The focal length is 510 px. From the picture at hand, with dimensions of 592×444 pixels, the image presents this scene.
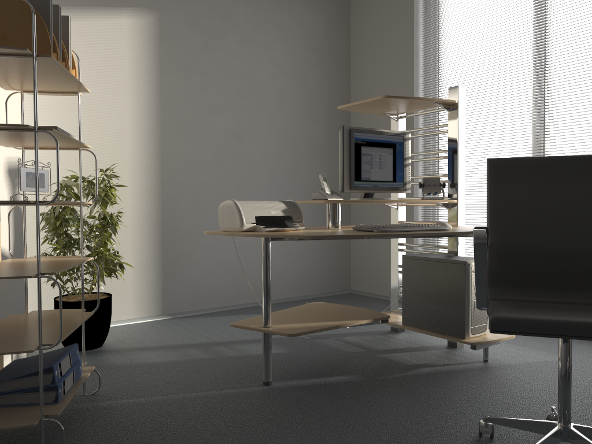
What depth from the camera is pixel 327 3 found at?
4.83m

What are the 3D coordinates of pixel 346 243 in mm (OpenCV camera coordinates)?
(491, 207, 5038)

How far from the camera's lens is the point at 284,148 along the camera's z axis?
15.0ft

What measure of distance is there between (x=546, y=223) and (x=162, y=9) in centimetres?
321

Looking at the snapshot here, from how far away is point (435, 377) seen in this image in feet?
8.37

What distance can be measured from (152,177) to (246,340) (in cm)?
146

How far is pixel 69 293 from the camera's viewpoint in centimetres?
300

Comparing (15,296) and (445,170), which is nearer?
(15,296)

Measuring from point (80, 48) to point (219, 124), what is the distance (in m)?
1.16

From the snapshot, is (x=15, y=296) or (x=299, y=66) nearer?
(x=15, y=296)

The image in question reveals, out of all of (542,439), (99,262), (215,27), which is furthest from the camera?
(215,27)

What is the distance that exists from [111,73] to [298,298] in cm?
244

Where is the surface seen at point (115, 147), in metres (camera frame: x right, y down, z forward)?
(-1.30, -0.54, 3.70)

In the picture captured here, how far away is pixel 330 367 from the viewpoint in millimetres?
2725

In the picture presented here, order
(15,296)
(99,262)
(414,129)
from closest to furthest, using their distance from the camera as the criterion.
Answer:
(15,296) → (99,262) → (414,129)

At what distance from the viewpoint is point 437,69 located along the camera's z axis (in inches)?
173

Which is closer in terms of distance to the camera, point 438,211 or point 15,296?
point 15,296

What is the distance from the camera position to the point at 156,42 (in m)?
3.86

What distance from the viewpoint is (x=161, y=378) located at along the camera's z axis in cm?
256

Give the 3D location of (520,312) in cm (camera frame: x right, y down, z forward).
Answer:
(66, 27, 151)

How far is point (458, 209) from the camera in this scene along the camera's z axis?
10.0 feet

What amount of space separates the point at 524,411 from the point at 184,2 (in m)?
3.60

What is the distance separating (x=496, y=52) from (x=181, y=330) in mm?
3081
